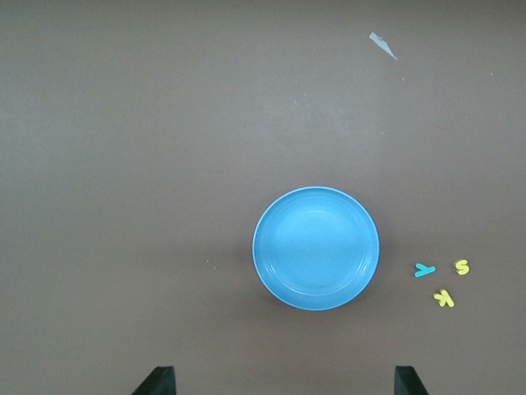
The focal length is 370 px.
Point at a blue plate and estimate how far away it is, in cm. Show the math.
Location: (317, 248)
Edges: (252, 248), (379, 248)
Apparent size = 379 - 252 = 127 px
Physical size ≈ 19.9 cm
Depth = focal length * physical size / apparent size = 370 * 19.9 / 127 = 58.0 cm
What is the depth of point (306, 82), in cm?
56.3
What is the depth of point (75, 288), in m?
0.618
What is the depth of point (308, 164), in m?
0.583
